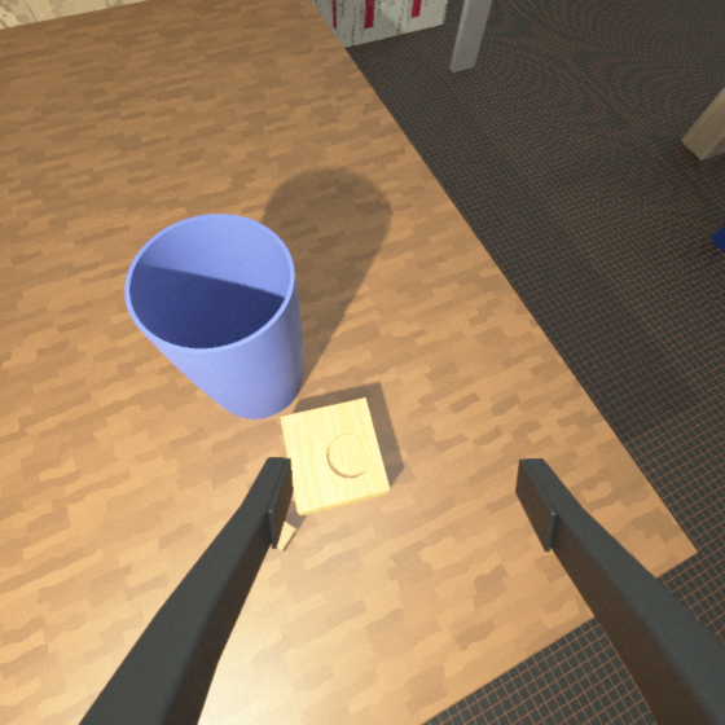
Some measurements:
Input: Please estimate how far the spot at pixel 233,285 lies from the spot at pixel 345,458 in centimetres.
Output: 21.3 cm
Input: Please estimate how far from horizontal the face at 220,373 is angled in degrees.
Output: 89°
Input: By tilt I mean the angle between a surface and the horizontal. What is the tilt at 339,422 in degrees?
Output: 0°
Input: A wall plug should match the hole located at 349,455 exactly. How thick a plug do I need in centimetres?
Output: 4.7 cm
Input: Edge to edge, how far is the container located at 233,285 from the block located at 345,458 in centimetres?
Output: 1.5 cm
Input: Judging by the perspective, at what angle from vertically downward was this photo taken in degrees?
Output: 24°
